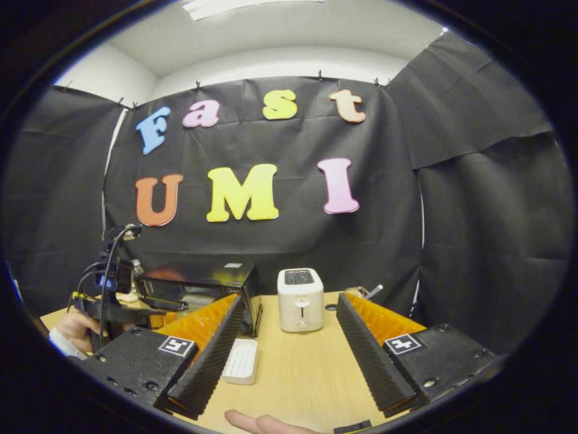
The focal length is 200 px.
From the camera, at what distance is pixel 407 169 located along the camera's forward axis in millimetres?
892

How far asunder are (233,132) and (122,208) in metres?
0.82

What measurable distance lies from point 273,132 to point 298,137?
13.4 cm

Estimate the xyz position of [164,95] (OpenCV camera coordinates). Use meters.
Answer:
(-0.825, -0.946, 0.849)

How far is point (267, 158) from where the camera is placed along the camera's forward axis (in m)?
0.92

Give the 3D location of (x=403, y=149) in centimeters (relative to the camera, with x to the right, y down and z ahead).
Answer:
(65.3, -43.7, 89.6)

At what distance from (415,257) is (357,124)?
0.89m

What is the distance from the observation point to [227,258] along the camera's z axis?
0.88m

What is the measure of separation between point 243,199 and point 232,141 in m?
0.36

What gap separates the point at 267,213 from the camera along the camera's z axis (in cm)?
89.8

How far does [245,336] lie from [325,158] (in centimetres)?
91.5

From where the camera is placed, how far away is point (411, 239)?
87.9cm

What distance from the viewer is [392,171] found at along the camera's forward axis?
0.90 meters

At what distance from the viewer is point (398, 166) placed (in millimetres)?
896

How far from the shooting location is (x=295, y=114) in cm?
92.8

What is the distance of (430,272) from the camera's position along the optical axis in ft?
2.51

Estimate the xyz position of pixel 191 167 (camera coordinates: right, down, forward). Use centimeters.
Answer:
(-51.0, -30.2, 89.9)

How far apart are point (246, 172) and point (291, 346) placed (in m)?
0.84
